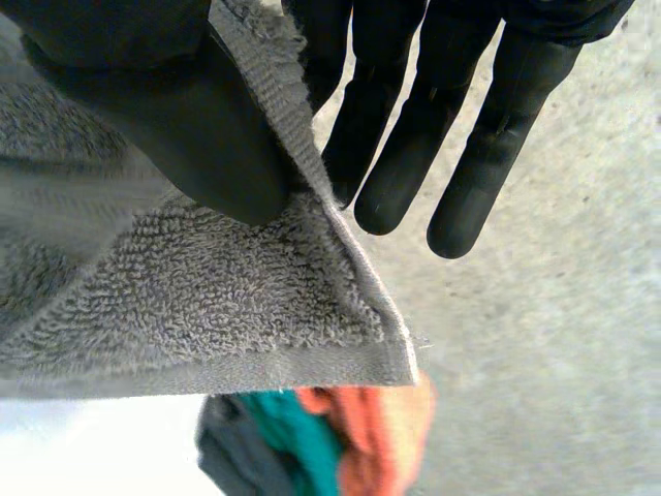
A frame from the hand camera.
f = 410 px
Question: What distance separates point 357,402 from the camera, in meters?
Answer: Around 0.350 meters.

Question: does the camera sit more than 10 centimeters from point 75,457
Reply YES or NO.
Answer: YES.

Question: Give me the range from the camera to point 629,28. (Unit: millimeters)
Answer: It's 561 millimeters away.

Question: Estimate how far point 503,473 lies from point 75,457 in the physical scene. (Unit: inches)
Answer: Somewhere around 33.6 inches.

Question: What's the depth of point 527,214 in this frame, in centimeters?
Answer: I'd say 67.0 centimeters.

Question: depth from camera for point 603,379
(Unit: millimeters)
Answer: Its depth is about 731 millimeters.

